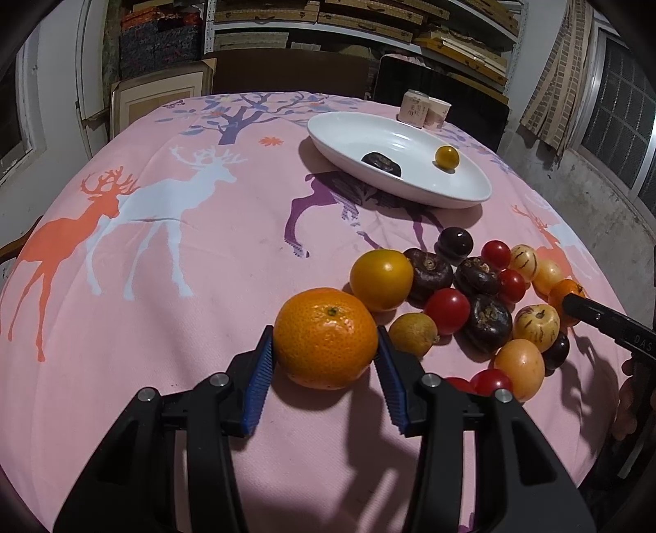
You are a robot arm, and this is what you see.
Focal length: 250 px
(1) I'm trying to figure out if the dark chair or the mandarin is closer to the camera. Which?
Solution: The mandarin
(2) Estimate the mandarin's real width, not how big it looks in the image. I need it in centimeters. Round it. Write numbers in words.
Solution: Five centimetres
(3) How far is the mandarin located at (325,338) from the dark chair located at (471,106) (centimeters)? Round it. Write numbers in words.
Solution: One hundred seventy-five centimetres
